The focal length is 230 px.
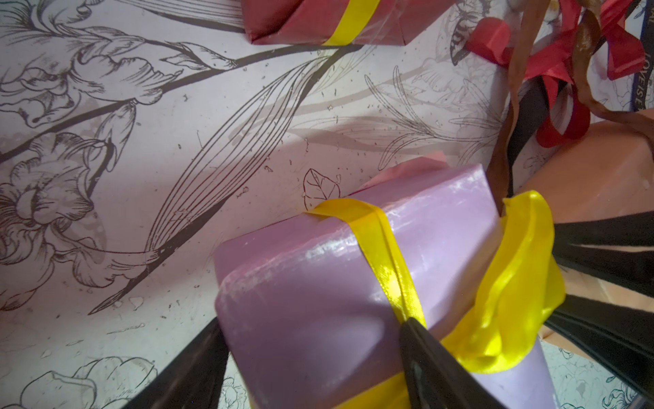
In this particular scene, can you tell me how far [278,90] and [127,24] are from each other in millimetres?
98

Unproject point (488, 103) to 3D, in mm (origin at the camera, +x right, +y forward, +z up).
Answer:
(163, 216, 86)

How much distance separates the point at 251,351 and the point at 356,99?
0.17m

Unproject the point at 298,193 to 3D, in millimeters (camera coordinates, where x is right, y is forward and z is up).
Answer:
(-12, 167, 5)

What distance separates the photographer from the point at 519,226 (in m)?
0.11

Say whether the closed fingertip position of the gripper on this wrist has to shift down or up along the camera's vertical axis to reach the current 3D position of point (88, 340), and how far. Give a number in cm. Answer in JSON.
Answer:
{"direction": "down", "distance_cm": 2.5}

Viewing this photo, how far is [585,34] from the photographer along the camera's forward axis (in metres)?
0.22

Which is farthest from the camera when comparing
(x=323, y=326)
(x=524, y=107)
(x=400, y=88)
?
(x=524, y=107)

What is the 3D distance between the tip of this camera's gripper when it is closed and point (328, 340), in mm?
13

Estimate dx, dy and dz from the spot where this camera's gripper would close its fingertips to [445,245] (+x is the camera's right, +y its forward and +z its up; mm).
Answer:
(58, 7, 32)

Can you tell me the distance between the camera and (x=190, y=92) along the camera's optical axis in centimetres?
15.2

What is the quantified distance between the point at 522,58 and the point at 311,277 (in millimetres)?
278

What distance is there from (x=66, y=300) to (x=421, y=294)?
0.620ft

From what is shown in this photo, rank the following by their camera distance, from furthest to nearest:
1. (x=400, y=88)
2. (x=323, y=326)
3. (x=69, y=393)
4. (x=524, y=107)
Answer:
(x=524, y=107) > (x=400, y=88) > (x=69, y=393) > (x=323, y=326)

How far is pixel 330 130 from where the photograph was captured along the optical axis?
0.576 feet

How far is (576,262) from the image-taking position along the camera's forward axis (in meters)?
0.13

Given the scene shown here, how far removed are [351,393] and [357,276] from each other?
0.04 m

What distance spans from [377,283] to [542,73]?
0.27m

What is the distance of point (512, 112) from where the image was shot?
0.705 ft

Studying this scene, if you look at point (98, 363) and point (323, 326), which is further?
point (98, 363)

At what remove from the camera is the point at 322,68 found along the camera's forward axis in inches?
6.98

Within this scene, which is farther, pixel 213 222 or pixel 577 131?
pixel 577 131

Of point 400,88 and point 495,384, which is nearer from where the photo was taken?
point 495,384

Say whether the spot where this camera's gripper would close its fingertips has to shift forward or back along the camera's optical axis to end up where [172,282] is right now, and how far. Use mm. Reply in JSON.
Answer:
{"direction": "forward", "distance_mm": 47}

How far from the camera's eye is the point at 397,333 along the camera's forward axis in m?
0.09

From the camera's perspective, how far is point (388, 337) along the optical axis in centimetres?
8.9

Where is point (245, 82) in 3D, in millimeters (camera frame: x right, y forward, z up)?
(-50, 161, 78)
